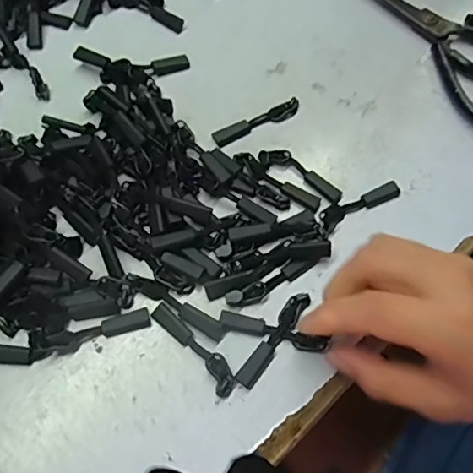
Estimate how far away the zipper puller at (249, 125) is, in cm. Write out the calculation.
Edge pixels: (213, 141), (299, 103)
Actual size: about 5.8 cm
Size in pixels = sqrt((299 - 213)^2 + (141 - 103)^2) = 94 px
Focal length: about 510 px
Depth = focal length * actual size / size in pixels = 510 * 5.8 / 94 = 31.5 cm
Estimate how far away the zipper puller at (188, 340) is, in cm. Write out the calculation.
Edge pixels: (159, 303), (232, 391)
Actual size: about 5.7 cm
Size in pixels = sqrt((232 - 159)^2 + (391 - 303)^2) = 114 px
Depth = focal length * actual size / size in pixels = 510 * 5.7 / 114 = 25.5 cm
